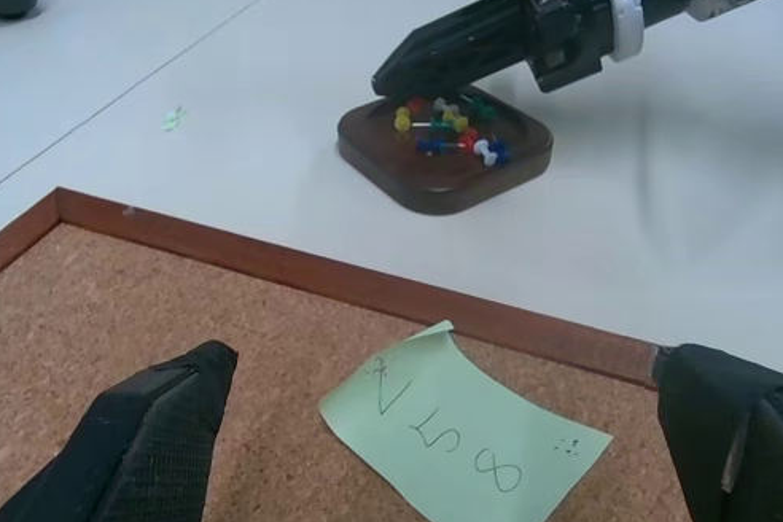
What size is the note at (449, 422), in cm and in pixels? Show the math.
Actual size ≈ 7.0 cm
Edge pixels: (371, 360), (555, 507)
Size in the image = √((555 − 371)² + (507 − 360)²) = 236 px
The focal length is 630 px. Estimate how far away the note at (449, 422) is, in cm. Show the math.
Depth = focal length × actual size / size in the image = 630 × 7.0 / 236 = 18.7 cm
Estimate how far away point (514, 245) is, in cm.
26.6
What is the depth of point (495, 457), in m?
0.18
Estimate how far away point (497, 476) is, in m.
0.17
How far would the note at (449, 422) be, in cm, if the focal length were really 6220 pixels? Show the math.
Depth = focal length × actual size / size in the image = 6220 × 7.0 / 236 = 184.5 cm
